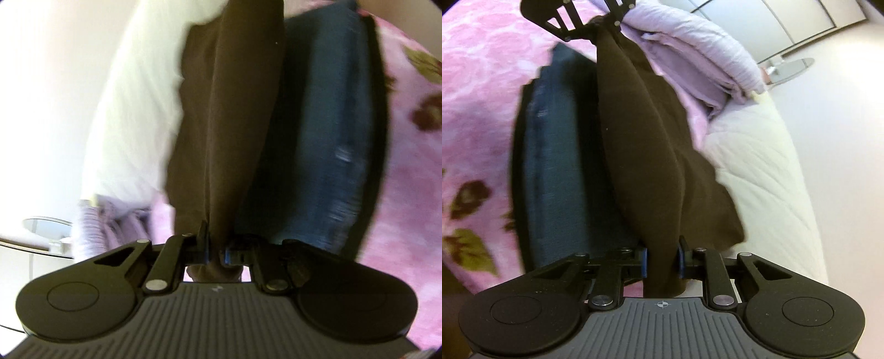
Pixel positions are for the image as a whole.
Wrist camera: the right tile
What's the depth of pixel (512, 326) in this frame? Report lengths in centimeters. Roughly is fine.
About 4 cm
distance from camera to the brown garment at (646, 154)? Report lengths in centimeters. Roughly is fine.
About 12 cm
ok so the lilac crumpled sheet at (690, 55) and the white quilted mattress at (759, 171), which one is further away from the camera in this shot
The lilac crumpled sheet
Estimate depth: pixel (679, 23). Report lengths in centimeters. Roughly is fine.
About 54 cm
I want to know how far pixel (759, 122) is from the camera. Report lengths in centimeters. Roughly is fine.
About 55 cm
